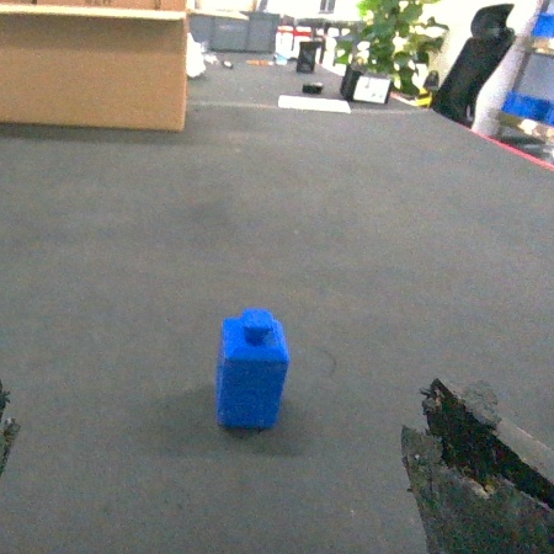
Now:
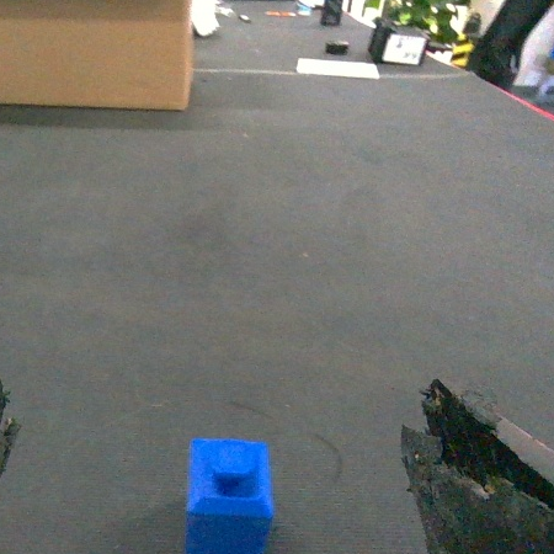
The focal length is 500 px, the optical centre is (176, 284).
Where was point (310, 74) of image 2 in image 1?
[290, 108]
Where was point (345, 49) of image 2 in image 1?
[319, 90]
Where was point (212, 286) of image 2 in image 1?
[219, 252]
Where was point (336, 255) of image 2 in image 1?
[322, 233]
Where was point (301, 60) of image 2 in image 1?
[281, 97]
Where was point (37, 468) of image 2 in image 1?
[89, 366]
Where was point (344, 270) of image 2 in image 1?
[329, 243]
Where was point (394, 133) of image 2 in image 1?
[366, 151]
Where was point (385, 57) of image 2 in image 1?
[355, 96]
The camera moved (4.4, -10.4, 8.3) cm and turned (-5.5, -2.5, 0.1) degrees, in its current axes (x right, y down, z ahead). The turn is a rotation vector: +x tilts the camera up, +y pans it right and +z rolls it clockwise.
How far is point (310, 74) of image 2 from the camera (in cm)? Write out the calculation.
Match in image 1: (290, 108)
Lens distortion: small
Corrected for the turn = (290, 108) rotated by (5.5, 2.5, -0.1) degrees = (318, 49)
Parallax in y = 49 - 74 = -25 px
Pixels from centre = 49 - 284 = -235 px
Depth = (focal length * move down - pixels from centre * move ahead) / parallax = (500 * (-10.4) - (-235) * 8.3) / (-25) = (-5200 - (-1950.5)) / (-25) = -3249.5 / (-25) = 130.0 cm
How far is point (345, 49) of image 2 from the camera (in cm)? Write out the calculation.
Match in image 1: (319, 90)
Lens distortion: small
Corrected for the turn = (319, 90) rotated by (5.5, 2.5, -0.1) degrees = (349, 29)
Parallax in y = 29 - 49 = -20 px
Pixels from centre = 29 - 284 = -255 px
Depth = (focal length * move down - pixels from centre * move ahead) / parallax = (500 * (-10.4) - (-255) * 8.3) / (-20) = (-5200 - (-2116.5)) / (-20) = -3083.5 / (-20) = 154.2 cm
